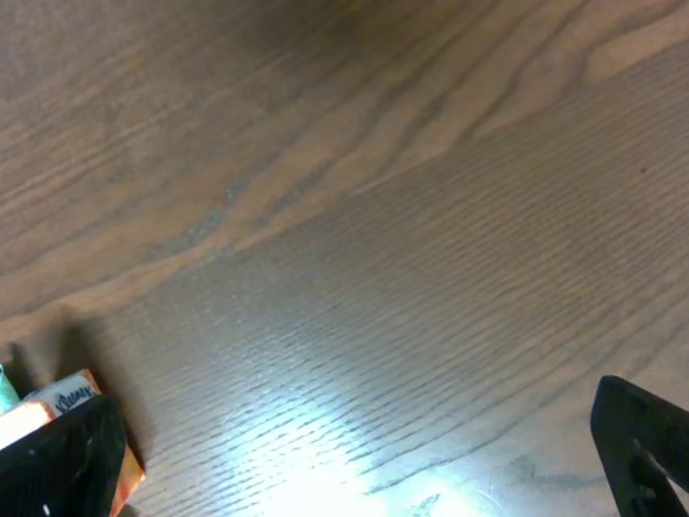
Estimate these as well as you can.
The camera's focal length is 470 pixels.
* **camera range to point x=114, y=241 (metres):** 0.266
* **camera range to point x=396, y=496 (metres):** 0.276
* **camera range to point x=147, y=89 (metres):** 0.260
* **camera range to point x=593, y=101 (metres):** 0.259
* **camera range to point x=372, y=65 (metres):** 0.258
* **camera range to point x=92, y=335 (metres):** 0.271
